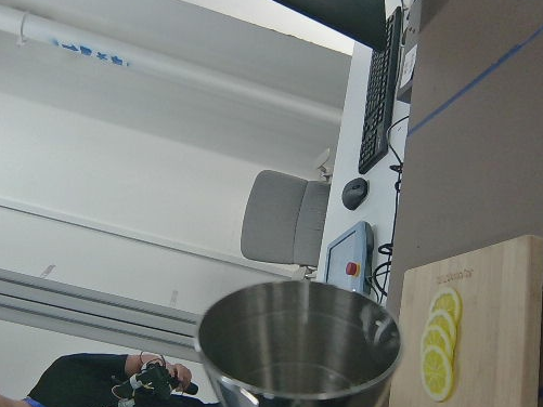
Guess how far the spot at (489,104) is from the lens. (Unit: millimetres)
about 631 mm
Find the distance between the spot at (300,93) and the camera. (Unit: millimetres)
about 2613 mm
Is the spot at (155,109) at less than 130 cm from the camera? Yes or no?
no
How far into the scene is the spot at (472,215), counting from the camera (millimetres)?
about 602 mm
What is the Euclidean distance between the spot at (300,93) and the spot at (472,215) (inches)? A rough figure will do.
about 82 in
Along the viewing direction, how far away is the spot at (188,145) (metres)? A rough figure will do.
about 2.72 m
